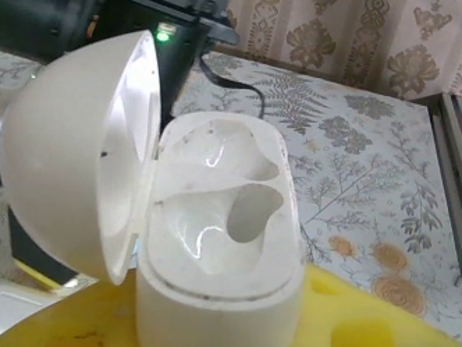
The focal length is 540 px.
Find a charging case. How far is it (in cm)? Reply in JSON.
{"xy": [224, 241], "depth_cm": 7.0}
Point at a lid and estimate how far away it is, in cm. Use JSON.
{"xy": [85, 163], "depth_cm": 6.2}
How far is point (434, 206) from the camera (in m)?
0.500
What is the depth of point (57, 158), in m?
0.063
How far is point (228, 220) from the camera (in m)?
0.073
